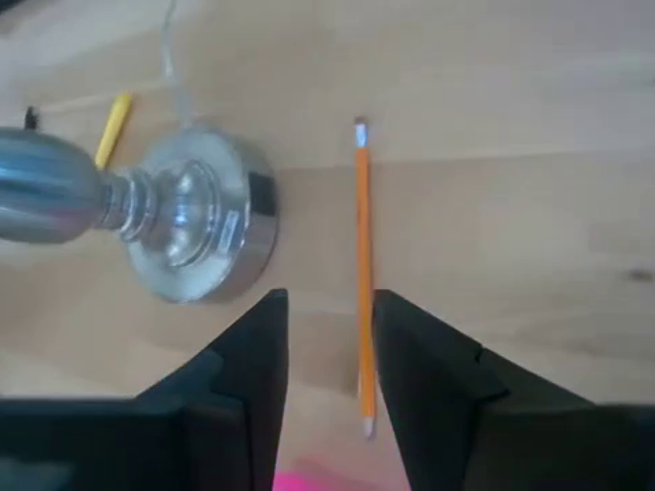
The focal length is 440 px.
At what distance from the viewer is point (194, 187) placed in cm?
28.8

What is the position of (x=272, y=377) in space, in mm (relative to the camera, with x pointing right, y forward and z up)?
(-11, 85, -25)

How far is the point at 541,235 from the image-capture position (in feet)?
0.739

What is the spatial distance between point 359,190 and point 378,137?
3.4cm

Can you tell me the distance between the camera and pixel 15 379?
18.21 inches

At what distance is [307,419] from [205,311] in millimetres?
113

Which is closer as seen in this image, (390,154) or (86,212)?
(86,212)

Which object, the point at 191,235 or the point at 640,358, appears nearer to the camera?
the point at 640,358

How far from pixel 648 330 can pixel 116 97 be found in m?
0.429

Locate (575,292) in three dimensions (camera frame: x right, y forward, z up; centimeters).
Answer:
(11.5, 21.7, -2.2)

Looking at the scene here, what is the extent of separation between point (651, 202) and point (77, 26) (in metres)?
0.545

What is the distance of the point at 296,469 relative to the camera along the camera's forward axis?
0.280 metres

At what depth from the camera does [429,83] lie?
0.259m

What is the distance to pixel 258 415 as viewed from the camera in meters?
0.072

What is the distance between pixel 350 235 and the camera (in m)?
0.277

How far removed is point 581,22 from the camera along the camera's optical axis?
0.223m

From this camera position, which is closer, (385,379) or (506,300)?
(385,379)
